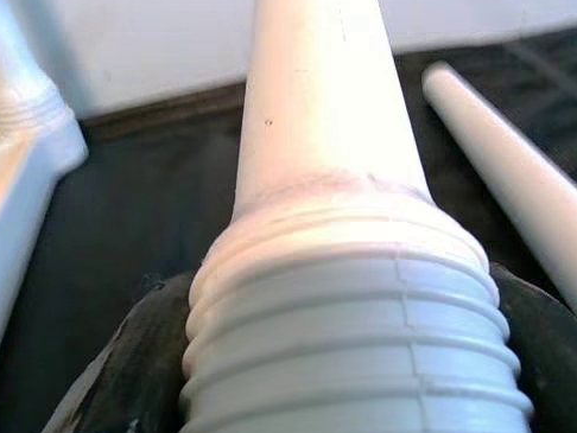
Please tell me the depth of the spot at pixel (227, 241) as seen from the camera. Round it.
7 centimeters
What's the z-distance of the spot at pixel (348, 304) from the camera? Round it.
6 centimeters
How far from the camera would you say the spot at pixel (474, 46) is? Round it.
41 centimeters
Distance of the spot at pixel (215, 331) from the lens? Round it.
6 centimeters
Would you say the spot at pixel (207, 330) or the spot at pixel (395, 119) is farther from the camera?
the spot at pixel (395, 119)
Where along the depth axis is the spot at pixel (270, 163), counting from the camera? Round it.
8 centimeters
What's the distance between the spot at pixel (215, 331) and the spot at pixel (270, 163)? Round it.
3 centimeters
